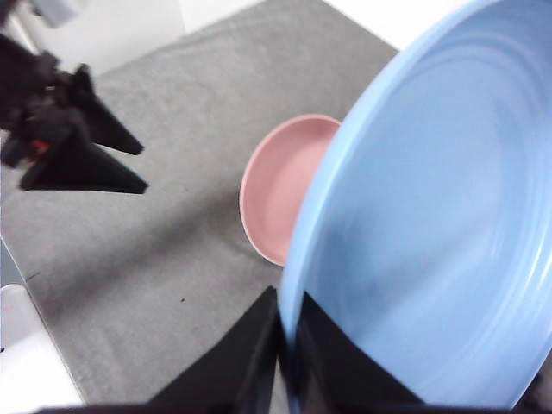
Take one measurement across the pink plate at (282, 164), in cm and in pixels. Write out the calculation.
Real size ≈ 17.6 cm
Opposite edges: (253, 245), (305, 115)
Apparent size = √((305 − 253)² + (245 − 115)²) = 140 px
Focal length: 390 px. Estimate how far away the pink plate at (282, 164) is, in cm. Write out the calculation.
Distance from the camera = focal length × real size / apparent size = 390 × 17.6 / 140 = 49.0 cm
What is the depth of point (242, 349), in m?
0.084
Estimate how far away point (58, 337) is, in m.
0.494
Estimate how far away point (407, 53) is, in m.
0.105
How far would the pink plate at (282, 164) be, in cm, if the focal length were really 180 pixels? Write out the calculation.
Distance from the camera = focal length × real size / apparent size = 180 × 17.6 / 140 = 22.6 cm
